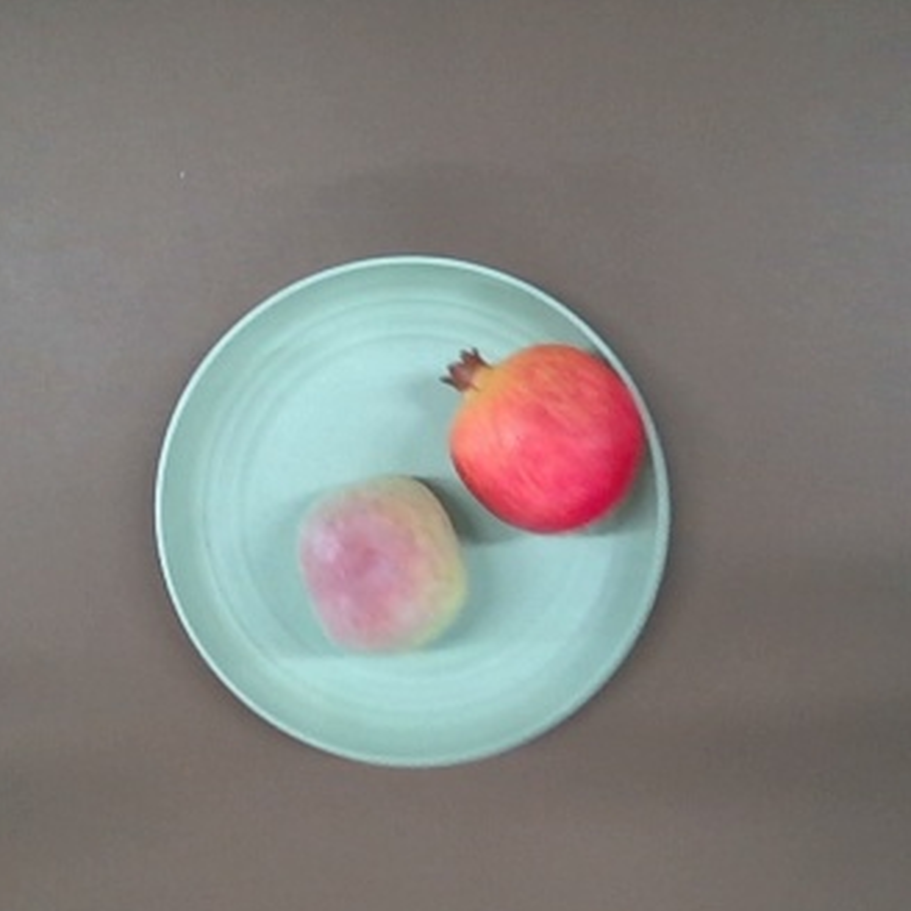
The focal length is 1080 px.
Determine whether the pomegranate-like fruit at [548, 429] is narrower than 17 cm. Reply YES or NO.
YES

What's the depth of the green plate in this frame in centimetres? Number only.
49.1

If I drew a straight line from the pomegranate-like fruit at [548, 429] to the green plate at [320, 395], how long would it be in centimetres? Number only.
12.2

